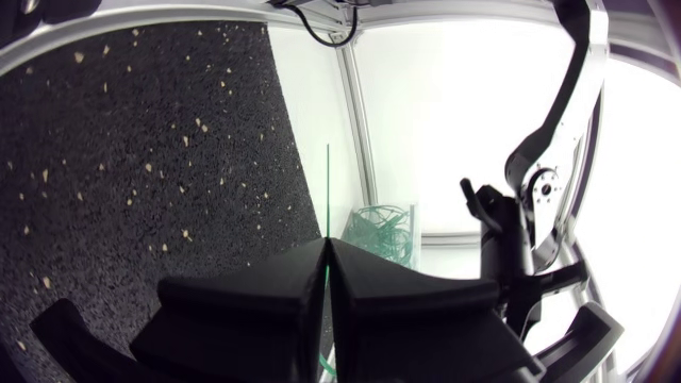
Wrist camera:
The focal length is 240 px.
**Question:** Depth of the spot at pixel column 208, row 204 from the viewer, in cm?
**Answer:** Roughly 17.8 cm from the viewpoint.

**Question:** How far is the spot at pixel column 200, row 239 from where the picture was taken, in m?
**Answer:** I'd estimate 0.168 m.

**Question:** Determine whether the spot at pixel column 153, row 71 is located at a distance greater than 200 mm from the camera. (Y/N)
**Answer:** N

